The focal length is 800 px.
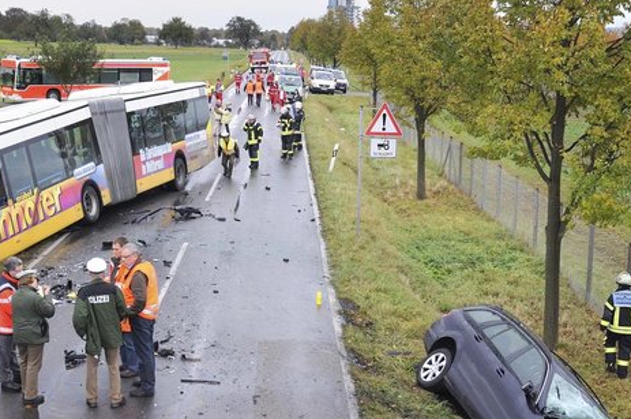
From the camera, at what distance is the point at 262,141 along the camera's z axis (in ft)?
112

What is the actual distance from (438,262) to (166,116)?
9331mm

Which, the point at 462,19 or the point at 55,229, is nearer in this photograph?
the point at 462,19

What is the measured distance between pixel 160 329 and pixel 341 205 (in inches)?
385

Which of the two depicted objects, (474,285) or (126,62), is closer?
(474,285)

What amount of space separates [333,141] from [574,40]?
22957 mm

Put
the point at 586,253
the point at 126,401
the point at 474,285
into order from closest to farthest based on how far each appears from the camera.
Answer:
the point at 126,401 → the point at 474,285 → the point at 586,253

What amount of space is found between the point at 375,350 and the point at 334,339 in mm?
636

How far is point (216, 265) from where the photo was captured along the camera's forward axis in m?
15.7

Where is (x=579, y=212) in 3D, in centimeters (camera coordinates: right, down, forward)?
(392, 5, 1230)

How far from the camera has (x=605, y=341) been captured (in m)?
12.6

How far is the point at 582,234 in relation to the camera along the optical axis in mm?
22806

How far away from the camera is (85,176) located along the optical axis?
18723mm

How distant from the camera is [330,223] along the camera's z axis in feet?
63.1

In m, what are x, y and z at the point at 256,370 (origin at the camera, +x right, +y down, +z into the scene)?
(-0.80, 2.18, 10.73)

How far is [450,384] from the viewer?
10231mm

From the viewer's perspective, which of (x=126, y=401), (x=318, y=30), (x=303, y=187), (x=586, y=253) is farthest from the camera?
(x=318, y=30)

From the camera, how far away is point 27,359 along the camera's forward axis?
903 cm

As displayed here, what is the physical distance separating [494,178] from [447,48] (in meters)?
10.1

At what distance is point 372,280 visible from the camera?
50.1 ft

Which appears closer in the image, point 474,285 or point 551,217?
point 551,217

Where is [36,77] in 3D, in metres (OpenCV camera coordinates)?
(-14.83, -7.03, 41.66)

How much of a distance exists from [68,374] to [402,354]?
4.90 metres
